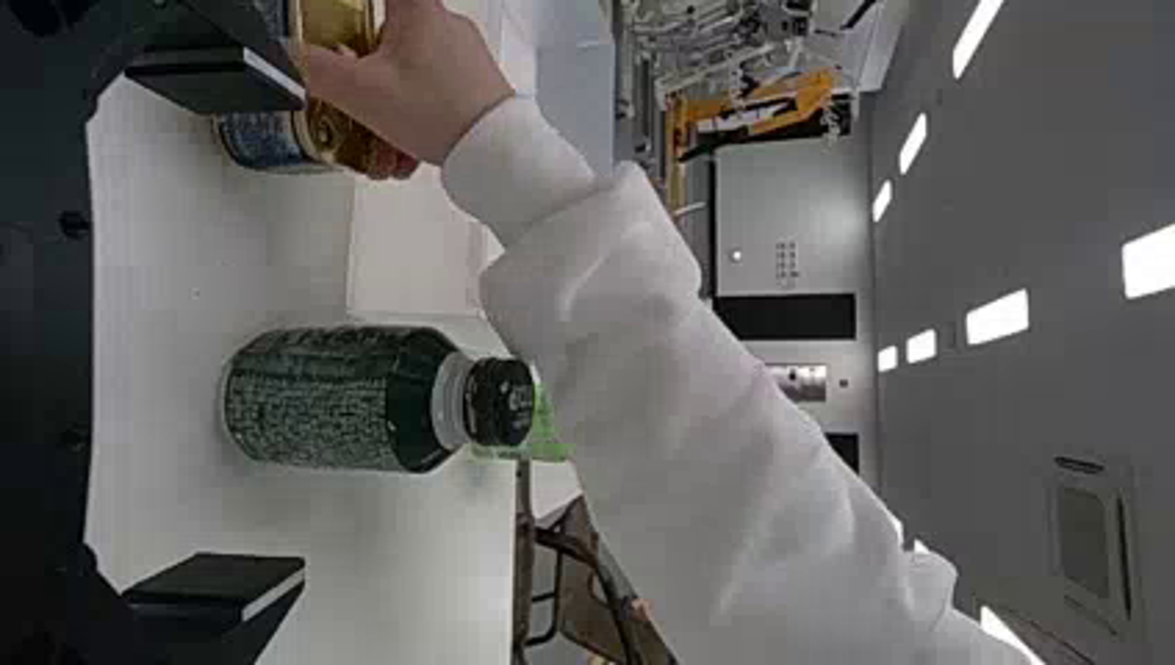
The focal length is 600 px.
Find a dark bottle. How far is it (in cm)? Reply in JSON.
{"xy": [345, 397], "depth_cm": 24.0}
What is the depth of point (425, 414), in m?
0.242
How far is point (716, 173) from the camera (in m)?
7.312
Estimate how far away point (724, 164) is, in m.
7.266
